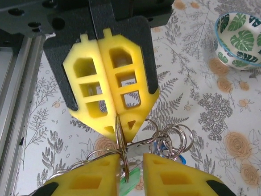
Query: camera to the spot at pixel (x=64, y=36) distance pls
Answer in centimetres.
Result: The spot at pixel (x=64, y=36) sits about 8.4 cm away.
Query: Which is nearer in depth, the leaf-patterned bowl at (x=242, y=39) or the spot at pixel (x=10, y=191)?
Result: The spot at pixel (x=10, y=191) is in front.
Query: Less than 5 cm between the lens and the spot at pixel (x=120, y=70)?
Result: No.
